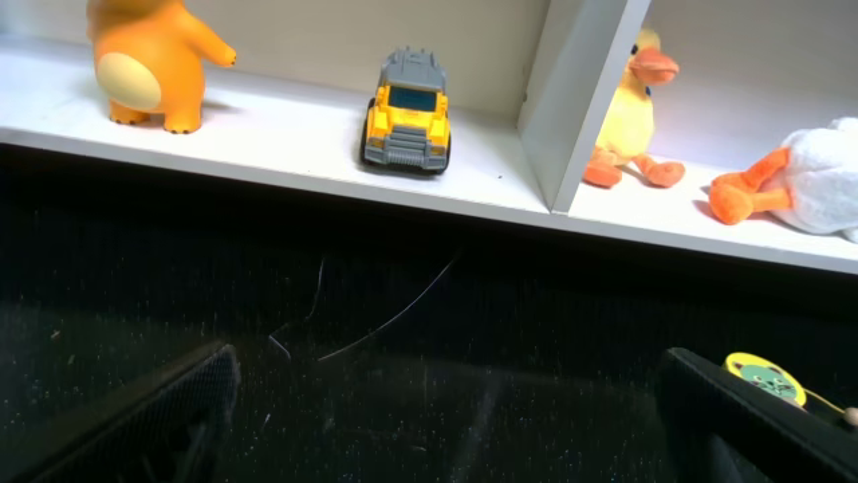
[INFO] fingertip approach offset of the white duck: 10.2 in
[INFO] the white duck L/R of the gripper: right
[INFO] TCP line-up move for the orange plush toy at (153, 40): left by 7.1 in, then up by 2.7 in
[INFO] distance camera to the orange plush toy at (153, 40): 11.0 in
